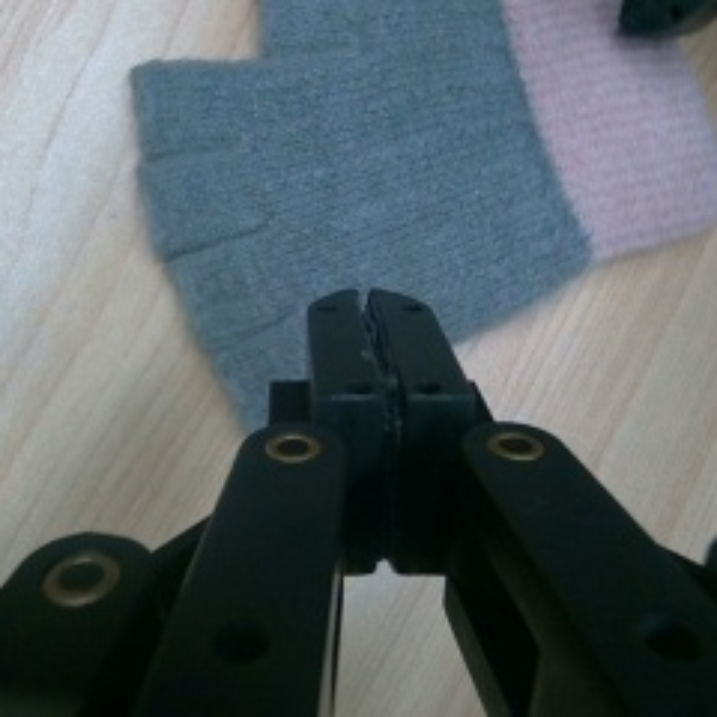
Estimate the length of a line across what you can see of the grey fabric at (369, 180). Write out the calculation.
True size ≈ 10.6 cm
Endpoints: (163, 258), (530, 121)
Size in pixels = √((530 - 163)² + (258 - 121)²) = 392 px
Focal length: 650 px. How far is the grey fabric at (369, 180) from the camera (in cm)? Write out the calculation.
Distance = focal length · true size / size in pixels = 650 · 10.6 / 392 = 17.6 cm
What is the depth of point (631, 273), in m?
0.180
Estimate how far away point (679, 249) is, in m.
0.184
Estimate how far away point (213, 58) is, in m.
0.166
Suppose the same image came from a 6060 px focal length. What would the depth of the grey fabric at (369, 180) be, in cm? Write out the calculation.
Distance = focal length · true size / size in pixels = 6060 · 10.6 / 392 = 163.9 cm
